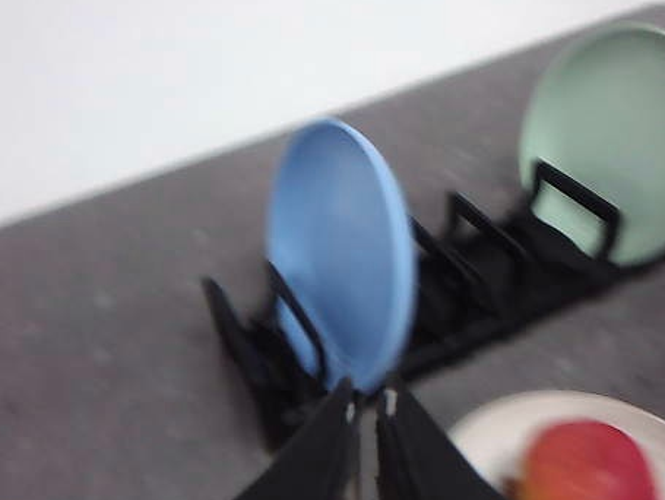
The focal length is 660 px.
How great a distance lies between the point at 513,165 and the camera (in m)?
0.728

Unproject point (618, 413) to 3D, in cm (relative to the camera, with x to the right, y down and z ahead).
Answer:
(19.7, 11.2, 45.1)

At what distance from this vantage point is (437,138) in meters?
0.791

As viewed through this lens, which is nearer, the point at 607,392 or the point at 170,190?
the point at 607,392

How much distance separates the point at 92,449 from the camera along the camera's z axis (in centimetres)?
50.4

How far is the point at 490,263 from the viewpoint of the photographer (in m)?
0.599

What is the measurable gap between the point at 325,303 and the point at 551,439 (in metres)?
0.209

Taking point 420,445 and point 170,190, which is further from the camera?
point 170,190

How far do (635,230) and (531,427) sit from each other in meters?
0.200

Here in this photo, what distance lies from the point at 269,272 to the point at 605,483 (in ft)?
0.928

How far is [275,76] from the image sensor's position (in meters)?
0.811

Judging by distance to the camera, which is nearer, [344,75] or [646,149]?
[646,149]

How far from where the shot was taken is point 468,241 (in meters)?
0.612

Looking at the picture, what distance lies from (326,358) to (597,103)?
0.343 metres

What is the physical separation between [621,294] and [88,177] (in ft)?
1.915

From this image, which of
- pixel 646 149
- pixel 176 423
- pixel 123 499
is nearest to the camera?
pixel 123 499

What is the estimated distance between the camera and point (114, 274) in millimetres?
664

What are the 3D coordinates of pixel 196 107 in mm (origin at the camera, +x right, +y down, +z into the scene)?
(-159, -168, 789)

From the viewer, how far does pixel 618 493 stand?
1.187 ft

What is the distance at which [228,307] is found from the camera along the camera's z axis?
504 millimetres

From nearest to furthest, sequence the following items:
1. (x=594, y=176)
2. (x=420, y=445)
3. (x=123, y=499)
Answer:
(x=420, y=445) → (x=123, y=499) → (x=594, y=176)

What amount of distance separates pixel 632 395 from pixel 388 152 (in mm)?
403

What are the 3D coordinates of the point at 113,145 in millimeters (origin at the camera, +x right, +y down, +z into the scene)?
(-249, -119, 771)
